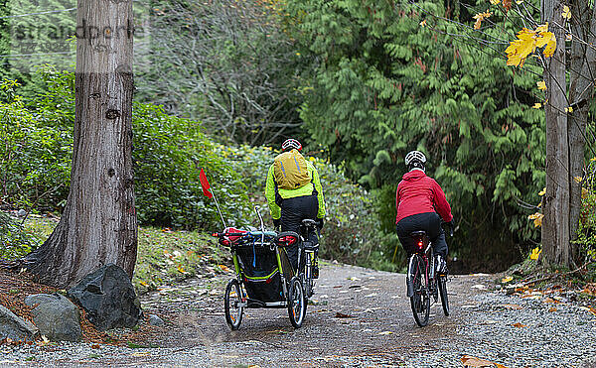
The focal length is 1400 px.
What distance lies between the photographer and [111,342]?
41.7 ft

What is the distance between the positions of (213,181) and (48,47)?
11118 mm

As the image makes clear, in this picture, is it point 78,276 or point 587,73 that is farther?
point 587,73

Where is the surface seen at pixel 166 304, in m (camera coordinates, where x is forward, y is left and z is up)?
(17.89, 1.68, -1.53)

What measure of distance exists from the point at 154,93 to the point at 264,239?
27006 mm

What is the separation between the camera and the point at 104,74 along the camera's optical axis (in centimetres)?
1439

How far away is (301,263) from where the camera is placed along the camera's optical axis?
15.5 meters

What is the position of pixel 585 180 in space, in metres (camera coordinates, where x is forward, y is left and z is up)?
(18.89, -3.87, 0.05)

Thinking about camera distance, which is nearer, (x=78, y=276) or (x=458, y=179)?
(x=78, y=276)

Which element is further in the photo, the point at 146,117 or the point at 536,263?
the point at 146,117

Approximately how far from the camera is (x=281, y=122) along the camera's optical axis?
148 feet

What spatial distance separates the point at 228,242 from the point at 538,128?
16946 millimetres

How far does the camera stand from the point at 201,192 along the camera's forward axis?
90.8 ft

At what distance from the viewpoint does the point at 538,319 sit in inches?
565

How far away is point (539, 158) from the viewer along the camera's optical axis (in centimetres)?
2920

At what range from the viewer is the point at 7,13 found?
3547 centimetres

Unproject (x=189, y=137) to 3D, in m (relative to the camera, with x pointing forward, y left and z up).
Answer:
(27.62, 2.14, 0.92)

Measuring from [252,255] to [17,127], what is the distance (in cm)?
852

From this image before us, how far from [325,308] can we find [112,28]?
4.78 meters

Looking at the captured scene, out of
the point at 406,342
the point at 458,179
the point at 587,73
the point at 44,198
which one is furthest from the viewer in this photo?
the point at 458,179

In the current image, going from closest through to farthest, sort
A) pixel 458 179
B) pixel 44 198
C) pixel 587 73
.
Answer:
pixel 587 73 → pixel 44 198 → pixel 458 179

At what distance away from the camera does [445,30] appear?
30.4 metres

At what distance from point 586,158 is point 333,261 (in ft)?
20.3
